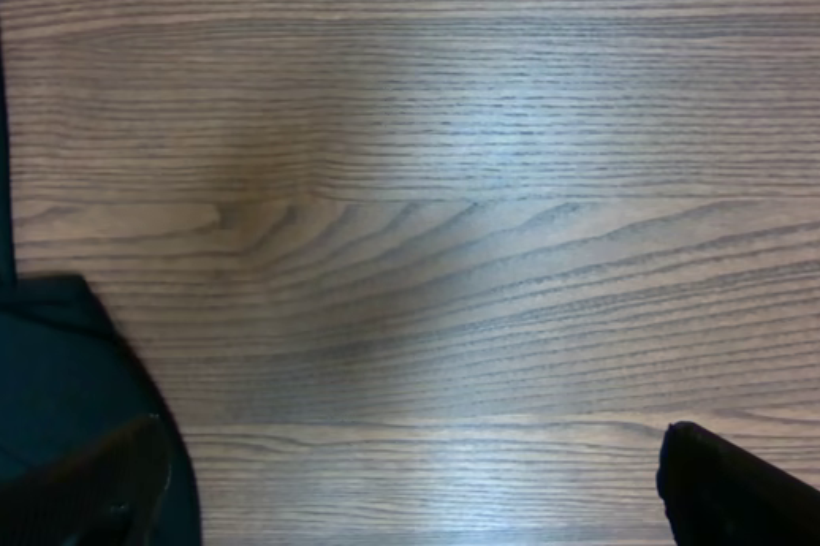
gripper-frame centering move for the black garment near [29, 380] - Left by 20.1 cm, then down by 9.9 cm
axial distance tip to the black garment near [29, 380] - 13.9 cm
